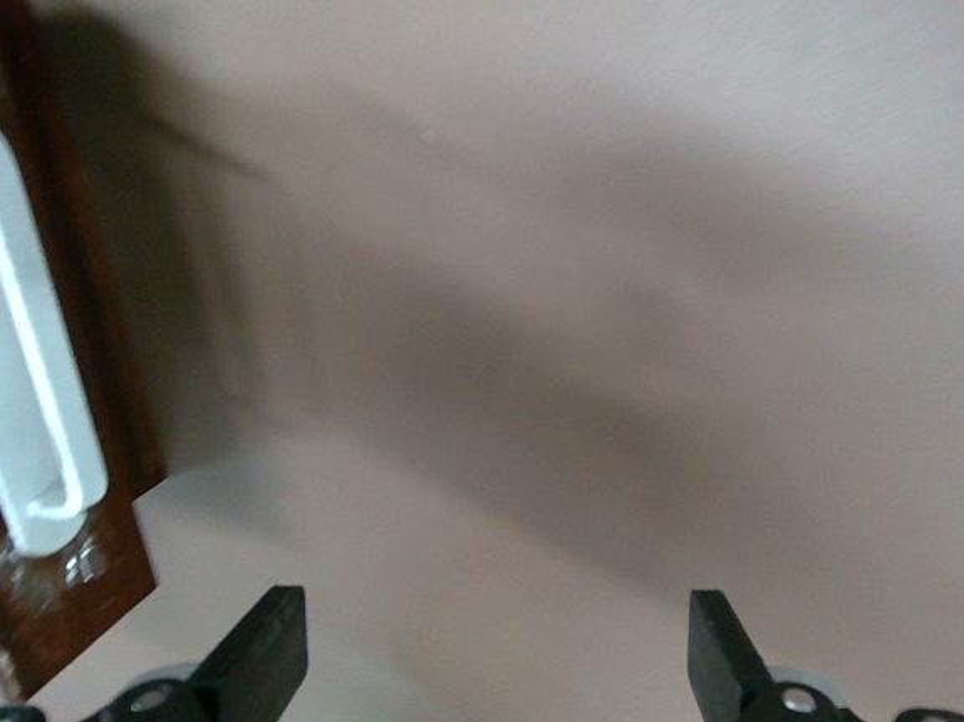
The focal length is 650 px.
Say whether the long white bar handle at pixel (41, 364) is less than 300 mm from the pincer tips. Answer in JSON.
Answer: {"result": true}
